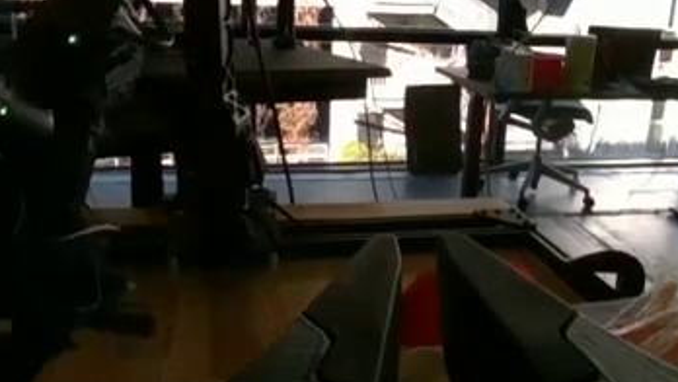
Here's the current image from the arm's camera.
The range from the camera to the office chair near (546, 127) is 343.4 centimetres.
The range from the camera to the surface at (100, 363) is 52.0 centimetres.
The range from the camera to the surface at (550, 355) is 6.4 centimetres.
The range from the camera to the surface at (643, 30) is 256.5 centimetres.
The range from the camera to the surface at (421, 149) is 350.9 centimetres.
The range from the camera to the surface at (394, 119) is 359.2 centimetres.
